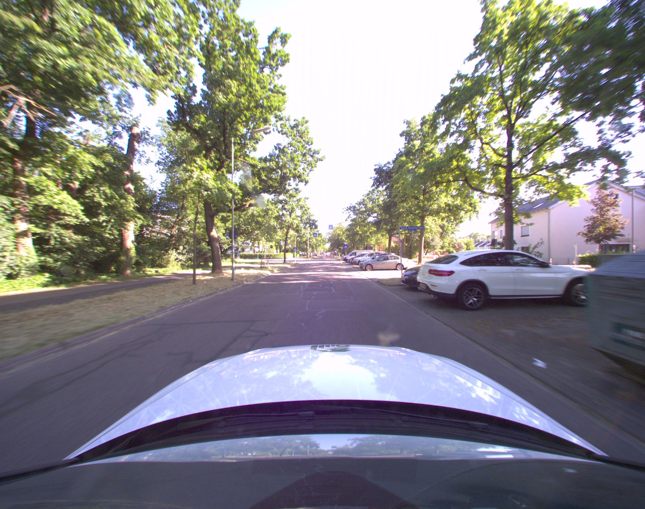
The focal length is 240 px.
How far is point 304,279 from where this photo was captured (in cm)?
1452

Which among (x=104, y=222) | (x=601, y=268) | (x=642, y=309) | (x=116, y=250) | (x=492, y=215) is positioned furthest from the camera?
(x=116, y=250)

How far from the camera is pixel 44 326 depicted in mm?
4925

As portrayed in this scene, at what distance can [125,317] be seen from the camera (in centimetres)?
591

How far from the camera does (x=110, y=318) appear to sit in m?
5.70

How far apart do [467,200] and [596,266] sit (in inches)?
671

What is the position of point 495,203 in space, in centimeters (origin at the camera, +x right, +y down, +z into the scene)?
(1080, -314, 1552)

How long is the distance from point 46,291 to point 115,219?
498cm

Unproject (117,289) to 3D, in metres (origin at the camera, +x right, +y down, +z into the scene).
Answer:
(-8.75, 1.52, 10.09)

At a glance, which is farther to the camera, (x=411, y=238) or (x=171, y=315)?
(x=411, y=238)

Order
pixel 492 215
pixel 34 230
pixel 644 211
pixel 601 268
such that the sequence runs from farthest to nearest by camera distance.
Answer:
pixel 644 211 > pixel 492 215 > pixel 34 230 > pixel 601 268

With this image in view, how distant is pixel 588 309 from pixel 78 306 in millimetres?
11172

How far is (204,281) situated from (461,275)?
11.7m

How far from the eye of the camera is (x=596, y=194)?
2774 centimetres

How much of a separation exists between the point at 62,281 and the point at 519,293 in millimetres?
18625

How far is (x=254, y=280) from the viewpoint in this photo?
1499 centimetres

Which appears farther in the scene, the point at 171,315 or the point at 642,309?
the point at 171,315

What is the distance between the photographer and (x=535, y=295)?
646 centimetres

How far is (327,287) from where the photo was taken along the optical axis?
429 inches

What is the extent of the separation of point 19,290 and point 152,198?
18229 mm

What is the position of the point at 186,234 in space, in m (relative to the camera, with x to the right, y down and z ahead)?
(-13.70, -1.80, 23.44)

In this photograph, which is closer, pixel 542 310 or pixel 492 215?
pixel 542 310

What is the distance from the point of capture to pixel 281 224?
3440 cm
